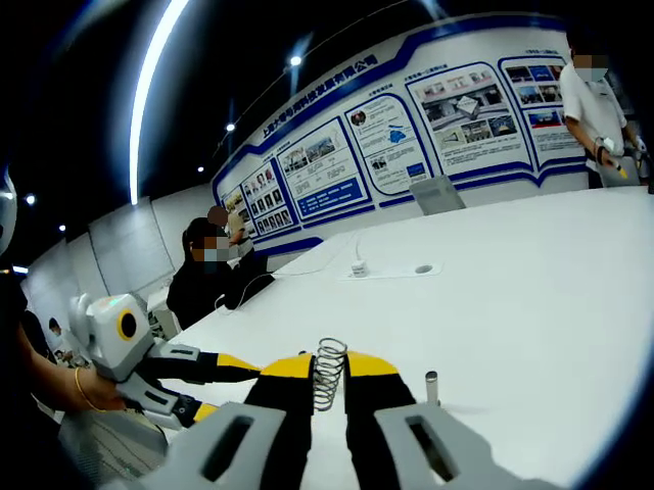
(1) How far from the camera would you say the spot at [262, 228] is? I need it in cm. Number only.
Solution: 379.7
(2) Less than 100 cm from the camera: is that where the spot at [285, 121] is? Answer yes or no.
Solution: No.
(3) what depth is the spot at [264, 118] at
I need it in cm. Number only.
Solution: 269.0
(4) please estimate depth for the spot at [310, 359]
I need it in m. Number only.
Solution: 0.094
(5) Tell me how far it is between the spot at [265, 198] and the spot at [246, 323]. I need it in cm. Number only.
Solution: 317.5
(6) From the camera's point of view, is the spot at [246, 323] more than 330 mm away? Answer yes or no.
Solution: Yes.
